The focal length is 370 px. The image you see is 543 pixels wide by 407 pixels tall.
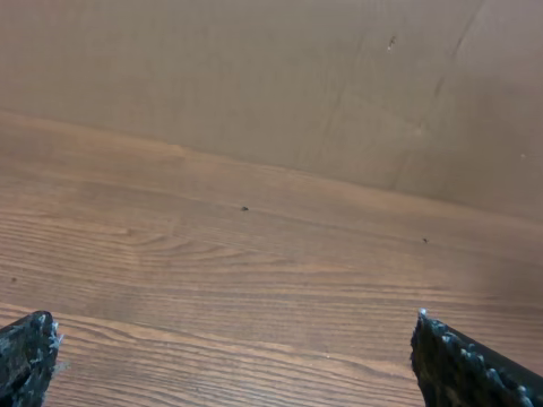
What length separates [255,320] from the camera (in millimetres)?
326

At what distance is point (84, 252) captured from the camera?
338mm

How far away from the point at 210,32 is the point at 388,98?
0.972 feet

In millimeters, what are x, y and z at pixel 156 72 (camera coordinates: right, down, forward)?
(-178, -203, 557)

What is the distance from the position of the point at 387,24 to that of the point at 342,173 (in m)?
0.24

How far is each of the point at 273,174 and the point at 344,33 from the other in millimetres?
236

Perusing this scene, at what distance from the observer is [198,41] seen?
540mm

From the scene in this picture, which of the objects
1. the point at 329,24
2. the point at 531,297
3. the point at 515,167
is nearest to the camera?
the point at 531,297

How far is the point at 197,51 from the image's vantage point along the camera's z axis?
547 millimetres

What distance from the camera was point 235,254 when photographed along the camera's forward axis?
0.40 metres

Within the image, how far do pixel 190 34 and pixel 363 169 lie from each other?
360mm

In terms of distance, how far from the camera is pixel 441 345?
0.282 ft

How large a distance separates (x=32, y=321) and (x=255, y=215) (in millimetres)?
401

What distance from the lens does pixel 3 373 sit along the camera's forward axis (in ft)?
0.23

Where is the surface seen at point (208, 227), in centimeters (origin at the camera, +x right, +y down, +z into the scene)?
(-7.4, 2.9, 42.7)

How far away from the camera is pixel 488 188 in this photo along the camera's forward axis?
69.3cm

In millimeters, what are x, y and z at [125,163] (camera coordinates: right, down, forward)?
(-210, -57, 510)

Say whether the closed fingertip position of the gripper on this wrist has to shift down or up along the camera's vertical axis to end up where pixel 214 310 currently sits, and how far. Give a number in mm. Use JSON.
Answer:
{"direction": "down", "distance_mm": 61}

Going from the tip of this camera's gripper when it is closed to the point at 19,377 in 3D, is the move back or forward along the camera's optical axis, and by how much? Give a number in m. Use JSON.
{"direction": "back", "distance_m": 0.019}

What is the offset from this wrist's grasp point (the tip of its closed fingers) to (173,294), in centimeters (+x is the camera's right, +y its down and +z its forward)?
(-8.0, 4.8, 23.1)

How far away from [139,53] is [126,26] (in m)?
0.04

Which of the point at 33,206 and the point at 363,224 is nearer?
the point at 33,206

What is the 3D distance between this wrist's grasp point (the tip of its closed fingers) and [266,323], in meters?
0.24

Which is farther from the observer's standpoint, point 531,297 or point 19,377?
point 531,297

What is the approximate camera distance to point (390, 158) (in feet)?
2.14

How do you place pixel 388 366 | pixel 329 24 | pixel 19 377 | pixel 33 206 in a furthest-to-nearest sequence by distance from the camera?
pixel 329 24, pixel 33 206, pixel 388 366, pixel 19 377

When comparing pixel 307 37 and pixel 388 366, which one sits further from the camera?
pixel 307 37
